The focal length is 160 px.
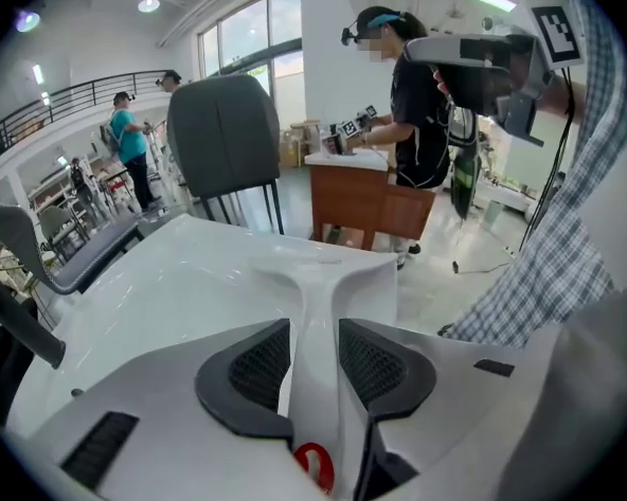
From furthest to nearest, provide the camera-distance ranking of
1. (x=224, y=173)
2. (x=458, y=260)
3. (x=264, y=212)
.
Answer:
(x=264, y=212)
(x=458, y=260)
(x=224, y=173)

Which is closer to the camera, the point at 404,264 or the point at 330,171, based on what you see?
the point at 330,171

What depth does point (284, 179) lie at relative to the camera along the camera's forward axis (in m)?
2.38

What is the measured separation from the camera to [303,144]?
258.1 centimetres

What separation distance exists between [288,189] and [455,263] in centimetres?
208.2

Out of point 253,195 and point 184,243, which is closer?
point 184,243

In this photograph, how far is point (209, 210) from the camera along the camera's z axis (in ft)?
2.16

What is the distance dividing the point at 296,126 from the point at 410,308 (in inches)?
130.43

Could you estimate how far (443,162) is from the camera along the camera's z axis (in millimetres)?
554

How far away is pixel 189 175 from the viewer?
18.61 inches

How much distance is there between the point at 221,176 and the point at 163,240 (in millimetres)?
429

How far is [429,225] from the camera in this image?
1461mm

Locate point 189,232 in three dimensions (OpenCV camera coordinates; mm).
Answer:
(-222, -30, 241)

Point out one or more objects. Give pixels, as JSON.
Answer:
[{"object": "white handle", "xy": [315, 321]}]

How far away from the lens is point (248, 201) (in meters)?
1.84

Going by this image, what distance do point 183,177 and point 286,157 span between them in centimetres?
263.5

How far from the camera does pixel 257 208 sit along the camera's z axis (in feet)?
5.67

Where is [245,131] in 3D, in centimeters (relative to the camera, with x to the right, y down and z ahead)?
(-24.2, -41.9, 45.4)
